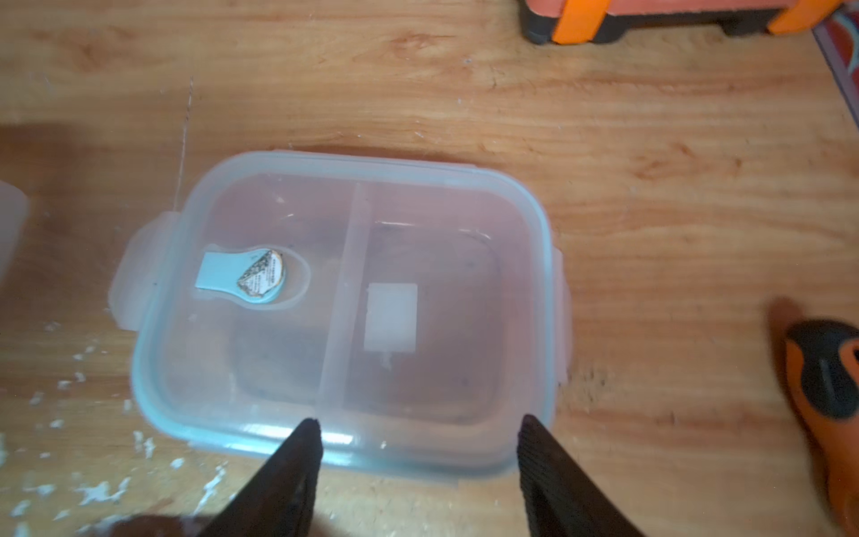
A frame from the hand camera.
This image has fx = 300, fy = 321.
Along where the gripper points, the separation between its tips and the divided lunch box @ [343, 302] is 4.6 in.
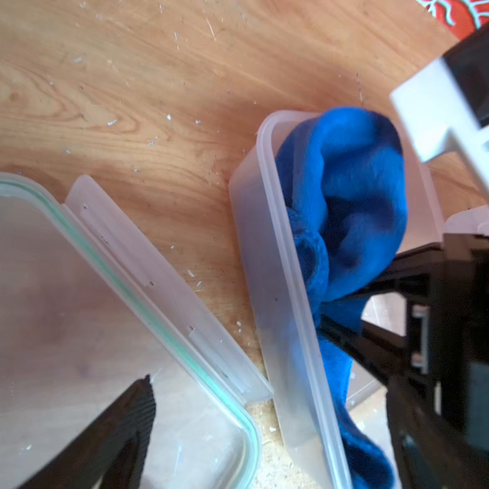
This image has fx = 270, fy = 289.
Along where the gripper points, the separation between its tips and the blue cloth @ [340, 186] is 3.1 in.
